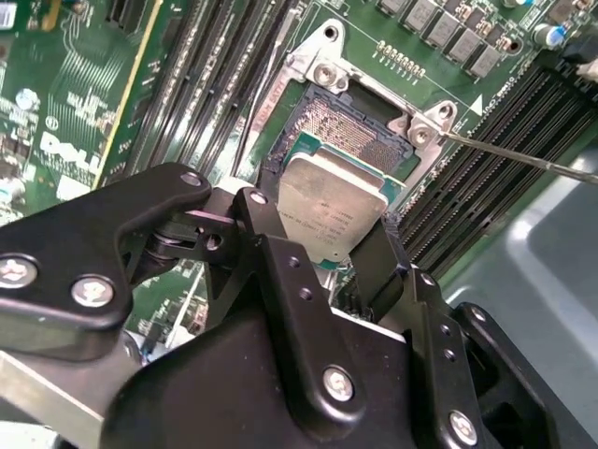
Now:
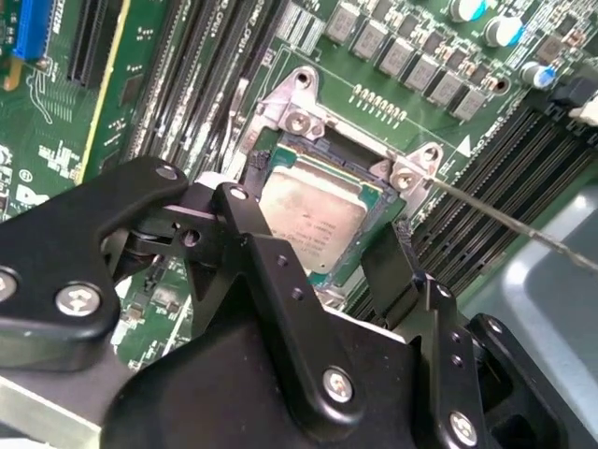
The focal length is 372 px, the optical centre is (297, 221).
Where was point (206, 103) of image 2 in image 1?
[238, 52]
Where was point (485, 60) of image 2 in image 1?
[501, 20]
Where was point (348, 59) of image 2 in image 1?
[374, 14]
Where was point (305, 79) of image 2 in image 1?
[332, 33]
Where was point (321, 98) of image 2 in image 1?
[347, 53]
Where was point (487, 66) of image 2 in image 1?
[502, 27]
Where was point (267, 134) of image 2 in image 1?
[293, 86]
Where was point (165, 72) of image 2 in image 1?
[199, 21]
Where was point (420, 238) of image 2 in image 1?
[431, 195]
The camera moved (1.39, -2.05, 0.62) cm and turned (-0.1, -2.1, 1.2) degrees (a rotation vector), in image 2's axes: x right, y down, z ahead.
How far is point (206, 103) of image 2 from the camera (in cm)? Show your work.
In image 1: (238, 52)
Lens distortion: small
Without the rotation = (238, 52) rotated by (0.1, 2.1, -1.2) degrees = (248, 53)
Shift in y = 53 - 103 = -50 px
Pixels from centre = 53 - 221 = -168 px
Depth = (focal length * move down - pixels from centre * move ahead) / shift = (372 * (-2.05) - (-168) * 0.62) / (-50) = (-762.6 - (-104.16)) / (-50) = -658.44 / (-50) = 13.2 cm
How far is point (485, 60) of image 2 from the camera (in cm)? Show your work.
In image 1: (501, 20)
Lens distortion: small
Without the rotation = (501, 20) rotated by (0.1, 2.1, -1.2) degrees = (515, 10)
Shift in y = 10 - 60 = -50 px
Pixels from centre = 10 - 221 = -211 px
Depth = (focal length * move down - pixels from centre * move ahead) / shift = (372 * (-2.05) - (-211) * 0.62) / (-50) = (-762.6 - (-130.82)) / (-50) = -631.78 / (-50) = 12.6 cm
